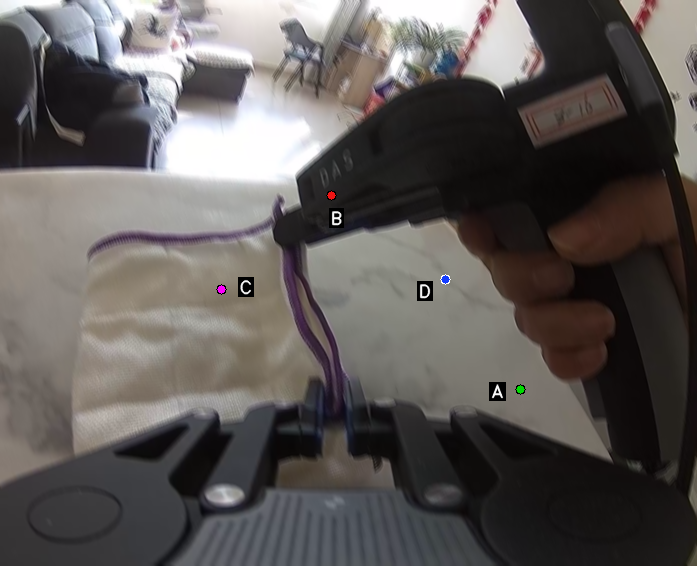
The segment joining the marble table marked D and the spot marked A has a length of 123 mm.
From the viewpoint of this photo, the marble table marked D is 334 mm away.
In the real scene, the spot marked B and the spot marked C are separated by 98 mm, point to point.
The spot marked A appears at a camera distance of 261 mm.
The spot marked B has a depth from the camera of 125 mm.
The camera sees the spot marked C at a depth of 192 mm.
